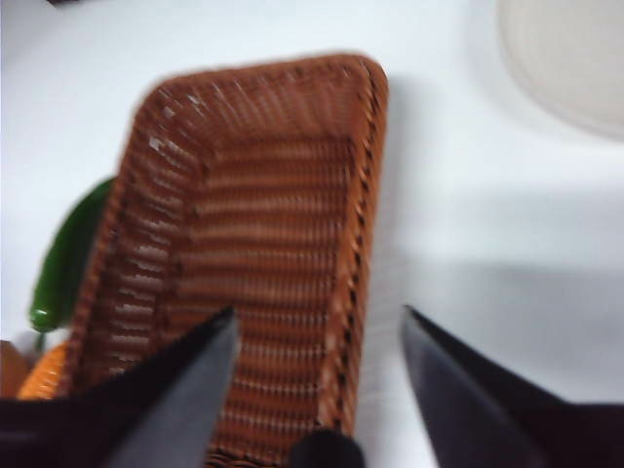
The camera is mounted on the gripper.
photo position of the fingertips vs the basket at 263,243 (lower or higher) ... Lower
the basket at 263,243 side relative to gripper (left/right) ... Left
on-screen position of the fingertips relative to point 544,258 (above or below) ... Below
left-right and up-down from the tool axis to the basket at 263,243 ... 4.0 cm to the left, then 4.8 cm down
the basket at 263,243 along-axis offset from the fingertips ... 18.4 cm
